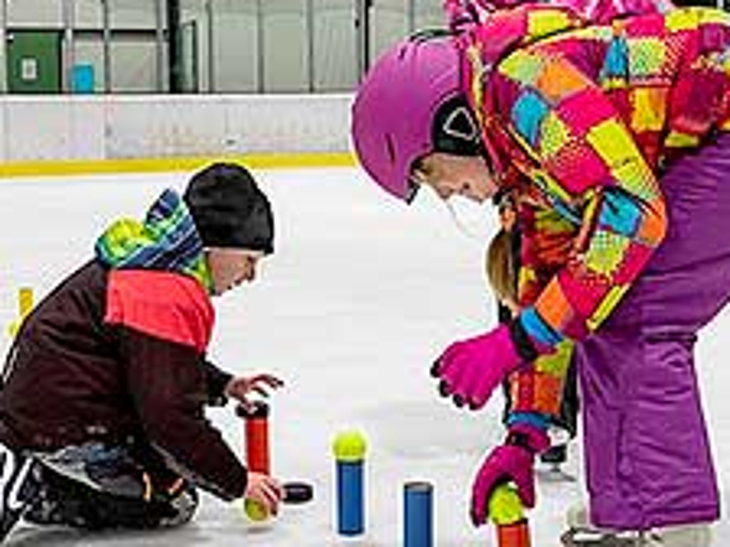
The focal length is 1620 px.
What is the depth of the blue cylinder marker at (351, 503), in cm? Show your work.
Opposite edges: (350, 460), (349, 538)
Physical span parallel to the image plane ~ 13.0 cm
Span in pixels = sqrt((350 - 349)**2 + (538 - 460)**2) = 78 px
Depth = focal length * physical span / span in pixels = 1620 * 13.0 / 78 = 270.0 cm
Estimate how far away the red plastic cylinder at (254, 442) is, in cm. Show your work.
Opposite edges: (254, 401), (256, 473)
Physical span parallel to the image plane ~ 13.0 cm
Span in pixels = sqrt((256 - 254)**2 + (473 - 401)**2) = 72 px
Depth = focal length * physical span / span in pixels = 1620 * 13.0 / 72 = 292.5 cm
